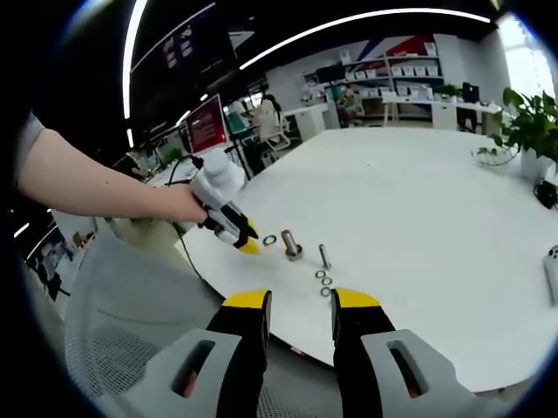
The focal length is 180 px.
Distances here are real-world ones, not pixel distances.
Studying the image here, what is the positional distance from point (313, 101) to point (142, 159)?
523.3 cm

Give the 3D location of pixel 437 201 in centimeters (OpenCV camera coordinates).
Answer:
(35.4, -1.9, 35.5)

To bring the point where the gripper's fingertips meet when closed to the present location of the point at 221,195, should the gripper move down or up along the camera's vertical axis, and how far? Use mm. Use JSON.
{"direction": "up", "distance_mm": 76}

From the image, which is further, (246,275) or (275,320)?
(246,275)

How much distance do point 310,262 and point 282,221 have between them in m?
0.169

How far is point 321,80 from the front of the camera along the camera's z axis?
3302 mm

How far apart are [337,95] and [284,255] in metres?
4.120

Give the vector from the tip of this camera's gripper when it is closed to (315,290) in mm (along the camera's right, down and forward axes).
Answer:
(26, 83, 164)

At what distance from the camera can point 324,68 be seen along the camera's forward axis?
309.1 centimetres

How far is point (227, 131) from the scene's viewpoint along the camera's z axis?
0.719 m

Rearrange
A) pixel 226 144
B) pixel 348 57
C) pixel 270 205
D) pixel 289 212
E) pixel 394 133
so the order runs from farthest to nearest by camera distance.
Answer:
pixel 348 57
pixel 394 133
pixel 226 144
pixel 270 205
pixel 289 212

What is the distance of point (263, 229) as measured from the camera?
48.1 centimetres

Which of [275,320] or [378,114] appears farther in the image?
[378,114]

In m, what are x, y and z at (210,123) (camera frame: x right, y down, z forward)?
(-0.387, -0.402, 0.733)

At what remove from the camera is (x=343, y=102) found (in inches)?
145.90

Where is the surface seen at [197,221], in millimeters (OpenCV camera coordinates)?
(-154, 20, 268)

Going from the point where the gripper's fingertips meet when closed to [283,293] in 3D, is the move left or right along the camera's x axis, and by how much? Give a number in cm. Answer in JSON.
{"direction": "left", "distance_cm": 2.8}

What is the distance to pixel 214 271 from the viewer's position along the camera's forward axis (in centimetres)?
39.8

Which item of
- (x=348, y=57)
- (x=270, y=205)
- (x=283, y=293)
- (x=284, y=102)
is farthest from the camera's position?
(x=284, y=102)

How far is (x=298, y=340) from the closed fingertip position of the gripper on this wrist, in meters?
0.169

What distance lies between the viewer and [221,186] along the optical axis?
255mm

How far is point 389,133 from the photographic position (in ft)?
2.766

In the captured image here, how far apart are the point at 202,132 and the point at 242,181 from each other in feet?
2.388

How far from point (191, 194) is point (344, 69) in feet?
13.441

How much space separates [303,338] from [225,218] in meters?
0.231

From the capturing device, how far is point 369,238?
0.348m
